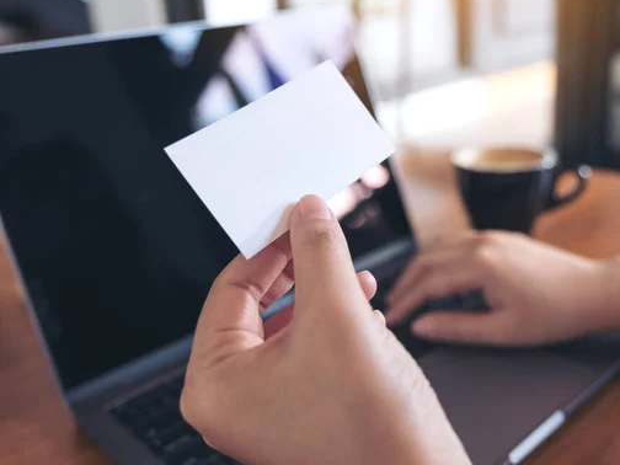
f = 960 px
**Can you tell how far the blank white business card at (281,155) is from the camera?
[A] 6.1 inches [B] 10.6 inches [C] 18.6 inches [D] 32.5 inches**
[C]

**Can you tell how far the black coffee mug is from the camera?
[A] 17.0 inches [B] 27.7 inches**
[B]

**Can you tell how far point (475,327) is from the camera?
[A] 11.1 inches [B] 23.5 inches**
[B]

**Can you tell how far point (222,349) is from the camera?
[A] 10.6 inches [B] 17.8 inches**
[B]

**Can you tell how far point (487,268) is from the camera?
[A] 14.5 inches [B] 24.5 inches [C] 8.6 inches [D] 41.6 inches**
[B]

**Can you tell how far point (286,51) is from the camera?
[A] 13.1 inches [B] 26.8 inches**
[B]

